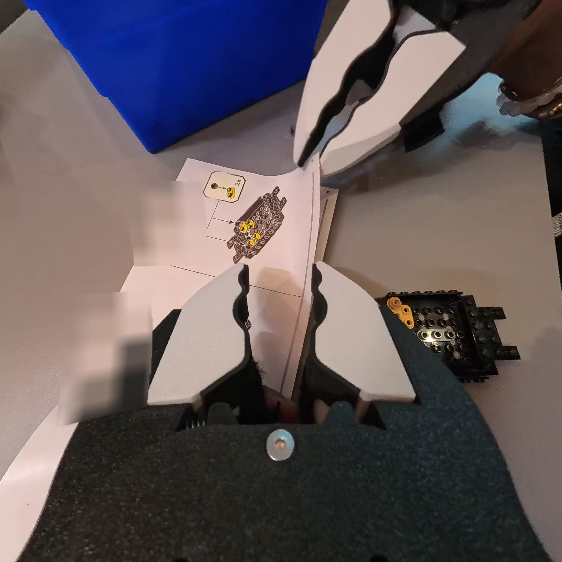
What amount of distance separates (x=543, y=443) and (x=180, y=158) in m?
0.312

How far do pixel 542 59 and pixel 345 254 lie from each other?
18.0cm

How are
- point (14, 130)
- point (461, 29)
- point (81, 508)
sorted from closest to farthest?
point (81, 508)
point (461, 29)
point (14, 130)

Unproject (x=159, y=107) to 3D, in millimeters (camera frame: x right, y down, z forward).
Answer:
(-91, -130, 176)

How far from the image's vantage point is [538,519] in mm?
120

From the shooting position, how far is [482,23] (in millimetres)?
111

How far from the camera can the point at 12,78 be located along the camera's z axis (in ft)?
0.774

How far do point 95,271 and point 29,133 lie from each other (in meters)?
0.162

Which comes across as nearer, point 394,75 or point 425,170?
point 394,75

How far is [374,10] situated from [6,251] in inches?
11.04

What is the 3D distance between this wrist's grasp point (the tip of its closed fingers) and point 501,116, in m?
0.259

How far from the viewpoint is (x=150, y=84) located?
6.35 inches

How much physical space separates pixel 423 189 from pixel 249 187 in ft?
0.458

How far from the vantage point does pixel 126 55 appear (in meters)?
0.141

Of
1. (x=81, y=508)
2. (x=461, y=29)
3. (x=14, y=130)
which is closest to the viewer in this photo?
(x=81, y=508)

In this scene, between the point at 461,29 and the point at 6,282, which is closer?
the point at 461,29

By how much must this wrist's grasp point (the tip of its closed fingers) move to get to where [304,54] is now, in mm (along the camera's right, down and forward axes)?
(21, -195, 67)

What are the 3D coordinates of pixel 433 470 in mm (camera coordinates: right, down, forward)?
(29, 37, 46)

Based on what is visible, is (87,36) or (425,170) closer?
(87,36)

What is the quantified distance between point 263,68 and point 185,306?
0.719 feet

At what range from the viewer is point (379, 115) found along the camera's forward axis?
5.16 inches

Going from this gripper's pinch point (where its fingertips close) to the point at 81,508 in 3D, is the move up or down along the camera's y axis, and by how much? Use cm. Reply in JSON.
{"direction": "down", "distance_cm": 5.2}

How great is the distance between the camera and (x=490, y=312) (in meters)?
0.147

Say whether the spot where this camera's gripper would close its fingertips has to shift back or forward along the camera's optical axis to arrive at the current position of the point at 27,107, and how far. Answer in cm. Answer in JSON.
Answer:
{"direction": "forward", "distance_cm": 7.8}

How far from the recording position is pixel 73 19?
4.66 inches

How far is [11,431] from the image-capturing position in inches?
5.25

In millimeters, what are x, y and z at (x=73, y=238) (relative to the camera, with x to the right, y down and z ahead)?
(-155, -32, 176)
